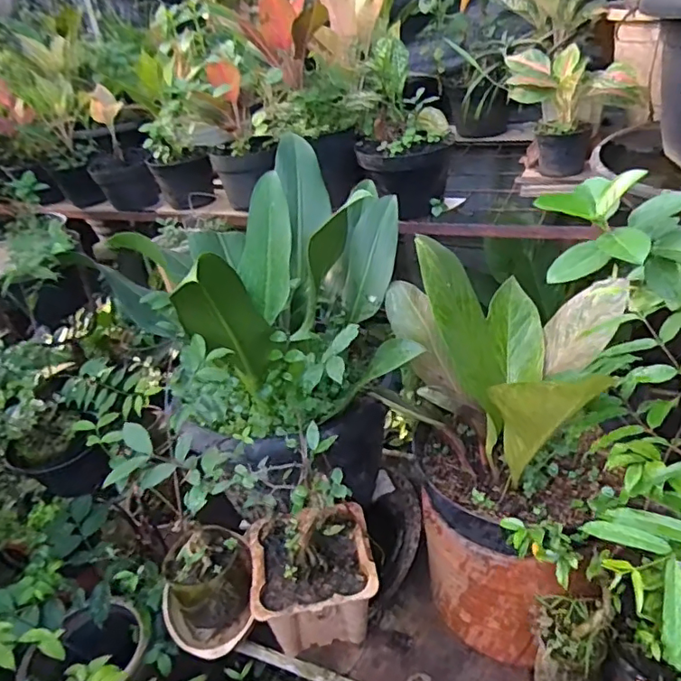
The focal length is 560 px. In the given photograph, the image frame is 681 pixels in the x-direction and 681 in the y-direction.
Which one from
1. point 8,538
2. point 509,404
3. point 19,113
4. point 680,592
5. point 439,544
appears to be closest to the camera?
point 680,592

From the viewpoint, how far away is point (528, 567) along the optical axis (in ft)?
2.433

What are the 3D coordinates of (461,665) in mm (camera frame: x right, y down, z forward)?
(185, 496, 867)

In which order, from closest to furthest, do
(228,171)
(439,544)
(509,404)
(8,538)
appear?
(509,404)
(439,544)
(8,538)
(228,171)

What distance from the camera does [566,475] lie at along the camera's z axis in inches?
33.02

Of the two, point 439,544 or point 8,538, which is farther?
point 8,538

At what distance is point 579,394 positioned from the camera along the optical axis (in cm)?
57.9

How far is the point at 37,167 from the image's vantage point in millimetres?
1659

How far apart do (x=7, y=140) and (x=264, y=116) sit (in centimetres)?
96.6

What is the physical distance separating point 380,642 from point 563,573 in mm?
448

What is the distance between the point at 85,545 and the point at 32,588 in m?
0.131

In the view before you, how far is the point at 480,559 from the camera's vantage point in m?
0.786

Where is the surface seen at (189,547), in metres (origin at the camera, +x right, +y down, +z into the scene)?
(-0.224, 0.307, 0.844)

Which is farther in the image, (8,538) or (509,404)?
(8,538)

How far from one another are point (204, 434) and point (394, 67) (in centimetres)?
79.9

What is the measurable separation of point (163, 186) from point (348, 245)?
692 millimetres

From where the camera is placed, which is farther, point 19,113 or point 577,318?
point 19,113

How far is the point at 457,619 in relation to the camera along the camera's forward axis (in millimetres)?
905

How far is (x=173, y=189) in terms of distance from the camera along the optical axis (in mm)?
1431

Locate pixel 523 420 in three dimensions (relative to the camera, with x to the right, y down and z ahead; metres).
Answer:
(0.222, 0.097, 0.683)

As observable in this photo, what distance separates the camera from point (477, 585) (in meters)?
0.817

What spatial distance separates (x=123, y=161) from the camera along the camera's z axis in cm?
150.7

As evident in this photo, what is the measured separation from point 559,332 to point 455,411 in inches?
8.28
